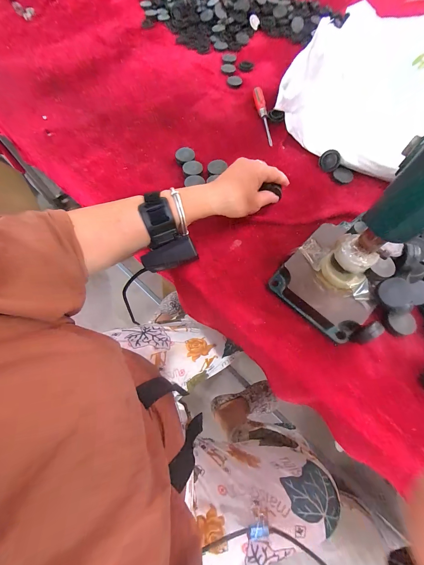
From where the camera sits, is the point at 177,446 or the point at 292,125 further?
the point at 292,125

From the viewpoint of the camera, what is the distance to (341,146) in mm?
490

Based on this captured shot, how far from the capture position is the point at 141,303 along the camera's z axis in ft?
3.904

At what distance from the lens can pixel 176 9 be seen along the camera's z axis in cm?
61.3

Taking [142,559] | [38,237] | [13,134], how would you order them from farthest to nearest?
[13,134] > [38,237] > [142,559]

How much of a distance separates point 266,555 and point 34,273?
45.6 cm

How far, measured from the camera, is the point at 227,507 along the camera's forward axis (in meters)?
0.331

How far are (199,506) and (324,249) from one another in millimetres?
405

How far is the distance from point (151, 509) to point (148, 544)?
0.062ft

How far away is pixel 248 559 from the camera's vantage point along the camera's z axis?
1.026 ft

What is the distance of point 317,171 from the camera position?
1.344 ft

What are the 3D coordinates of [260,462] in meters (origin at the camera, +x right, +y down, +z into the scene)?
(0.080, 0.295, 0.384)

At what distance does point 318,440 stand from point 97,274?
1123 mm

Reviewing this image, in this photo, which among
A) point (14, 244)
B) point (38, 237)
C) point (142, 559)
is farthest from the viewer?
point (38, 237)

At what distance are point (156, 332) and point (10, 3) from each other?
0.978m

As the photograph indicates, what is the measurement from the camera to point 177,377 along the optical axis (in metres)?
0.430

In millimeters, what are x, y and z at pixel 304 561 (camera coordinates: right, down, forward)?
(195, 591, 494)

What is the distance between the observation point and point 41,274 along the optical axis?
0.224 meters

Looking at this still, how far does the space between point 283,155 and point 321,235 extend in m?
0.202

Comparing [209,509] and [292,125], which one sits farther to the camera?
[292,125]

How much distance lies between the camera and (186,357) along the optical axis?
1.454ft

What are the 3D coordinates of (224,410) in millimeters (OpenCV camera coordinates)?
(37, 386, 706)

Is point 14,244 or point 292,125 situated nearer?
point 14,244
